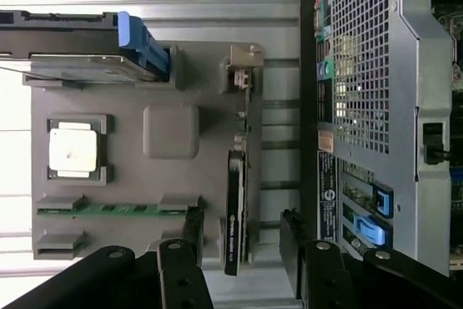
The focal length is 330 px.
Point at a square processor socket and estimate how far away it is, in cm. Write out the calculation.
Position in the image: (73, 149)
Edge pixels: (49, 152), (97, 152)
Size in pixels = 97 − 49 = 48 px
Physical size ≈ 4.3 cm
Distance = focal length × physical size ÷ size in pixels = 330 × 4.3 ÷ 48 = 29.6 cm
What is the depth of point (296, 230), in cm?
12.3
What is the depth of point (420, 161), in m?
0.155
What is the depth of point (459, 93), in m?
0.305
